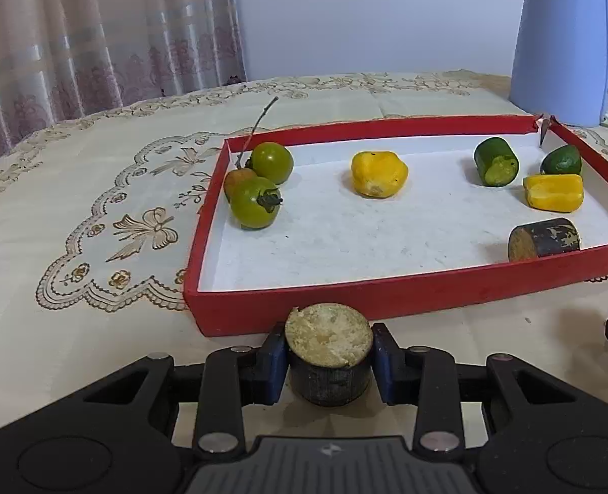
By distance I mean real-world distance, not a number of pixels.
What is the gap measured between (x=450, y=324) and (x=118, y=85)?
1.016 meters

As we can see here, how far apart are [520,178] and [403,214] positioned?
0.123 m

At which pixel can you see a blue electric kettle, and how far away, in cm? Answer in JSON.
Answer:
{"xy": [570, 42], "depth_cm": 34.0}

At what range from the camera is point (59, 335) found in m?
0.199

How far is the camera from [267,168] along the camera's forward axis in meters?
0.291

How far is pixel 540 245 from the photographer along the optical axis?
0.174 m

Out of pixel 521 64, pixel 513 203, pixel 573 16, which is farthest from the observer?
pixel 521 64

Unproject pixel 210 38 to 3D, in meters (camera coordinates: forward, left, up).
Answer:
(1.154, 0.340, 0.725)

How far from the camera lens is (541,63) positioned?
384 mm

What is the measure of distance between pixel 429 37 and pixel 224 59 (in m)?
0.717

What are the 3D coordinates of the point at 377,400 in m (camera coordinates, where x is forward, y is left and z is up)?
(0.156, -0.032, -0.068)

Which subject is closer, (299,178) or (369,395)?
(369,395)

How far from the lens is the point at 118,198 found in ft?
1.085

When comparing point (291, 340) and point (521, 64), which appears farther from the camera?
point (521, 64)

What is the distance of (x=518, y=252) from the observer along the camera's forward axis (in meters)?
0.193

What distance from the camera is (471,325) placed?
0.180m

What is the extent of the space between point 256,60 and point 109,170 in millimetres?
1045

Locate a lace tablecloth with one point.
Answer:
(81, 218)

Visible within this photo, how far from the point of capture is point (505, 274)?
0.565 feet

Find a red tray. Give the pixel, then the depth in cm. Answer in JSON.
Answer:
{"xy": [414, 294], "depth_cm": 17.6}
